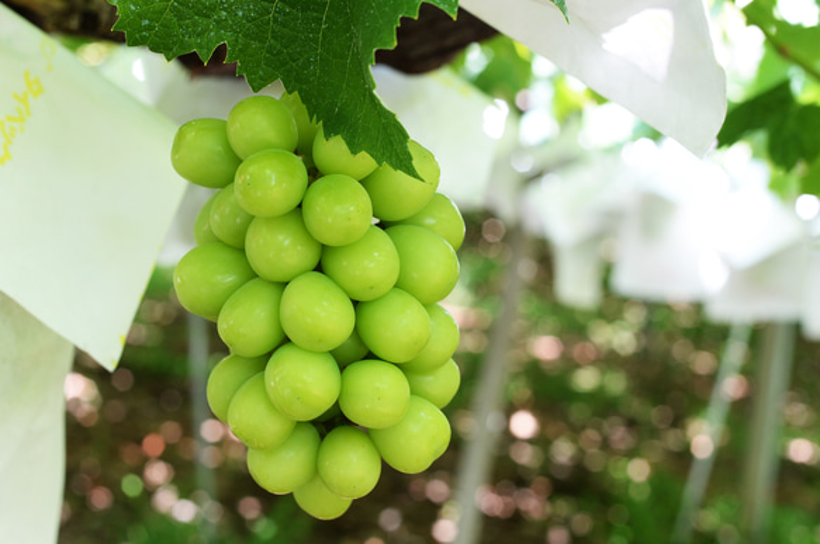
Operator: Estimate how far from the lens the green grape at (317, 312) is. In cm, please. Roughly is fine. Spell it out.
Robot: Forty-one centimetres
Operator: Checking: how far is the bunch of green grapes at (319, 301) from my camera right now? In cm, please. Roughly is fine. Spell it out.
Robot: Forty-one centimetres
Operator: From this vantage point, how far off is pixel (204, 30)? In cm, please. Roughly is fine. Spell it out.
Robot: Forty-three centimetres
Operator: How far off is pixel (289, 231) from whoever took this picture? In cm, please. Roughly is fine. Spell it out.
Robot: Forty-two centimetres
Operator: Quick one: depth of pixel (190, 38)? In cm, please. Roughly is fine. Spell it out.
Robot: Forty-three centimetres
Operator: Estimate how far from the lens pixel (273, 227) is. In cm, please. Roughly is fine. Spell it out.
Robot: Forty-two centimetres
Operator: What is the true 3D distance from pixel (204, 30) to the green grape at (317, 312)? In cm, please. Roughly is fine. Spell it out.
Robot: Thirteen centimetres
Operator: distance pixel (273, 227) and the bunch of green grapes at (319, 301)
In cm, please. Roughly is fine. Spell it out.
Robot: Four centimetres
